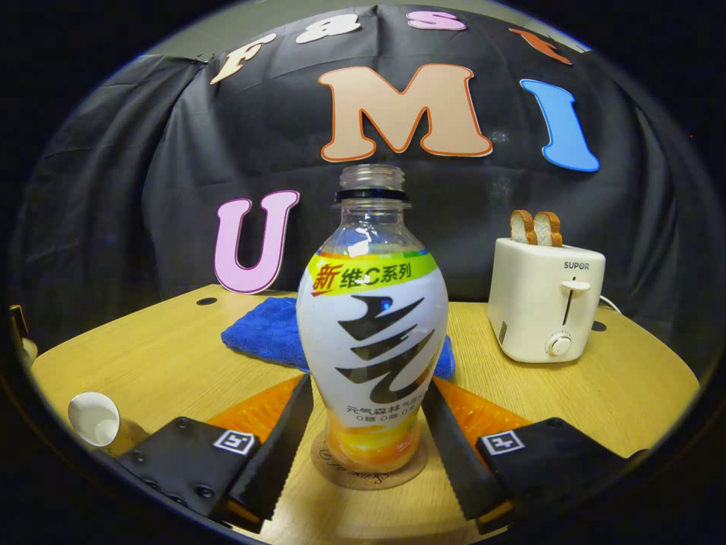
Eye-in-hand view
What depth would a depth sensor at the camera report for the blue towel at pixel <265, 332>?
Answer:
Close to 326 mm.
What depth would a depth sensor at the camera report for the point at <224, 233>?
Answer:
Close to 651 mm.
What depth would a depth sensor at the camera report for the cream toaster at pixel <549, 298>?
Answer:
Close to 219 mm.
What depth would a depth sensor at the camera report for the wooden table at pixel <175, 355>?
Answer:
Close to 273 mm.
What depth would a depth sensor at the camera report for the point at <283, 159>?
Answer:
Close to 558 mm.
